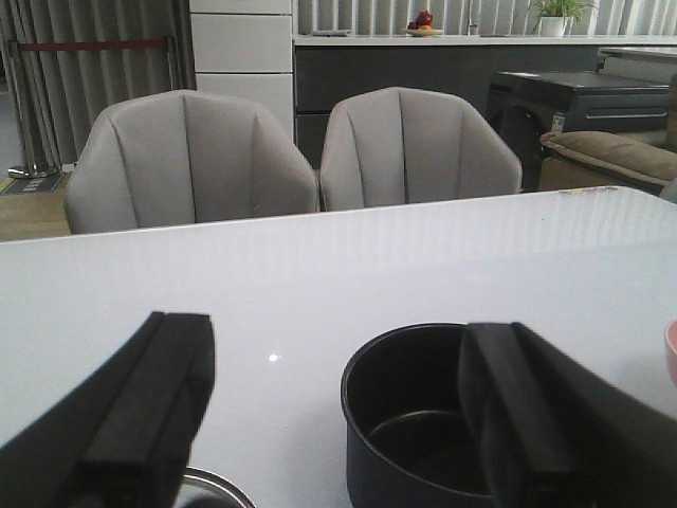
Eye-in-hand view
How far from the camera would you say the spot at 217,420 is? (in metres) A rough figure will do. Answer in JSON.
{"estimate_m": 0.45}
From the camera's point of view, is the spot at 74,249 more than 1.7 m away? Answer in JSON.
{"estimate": false}
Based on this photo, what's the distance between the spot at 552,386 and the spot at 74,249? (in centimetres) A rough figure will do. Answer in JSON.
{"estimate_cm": 79}
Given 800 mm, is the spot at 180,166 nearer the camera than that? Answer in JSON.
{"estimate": false}
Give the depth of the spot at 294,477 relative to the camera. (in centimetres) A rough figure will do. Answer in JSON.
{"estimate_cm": 39}
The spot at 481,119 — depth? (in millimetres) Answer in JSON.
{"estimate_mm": 1239}
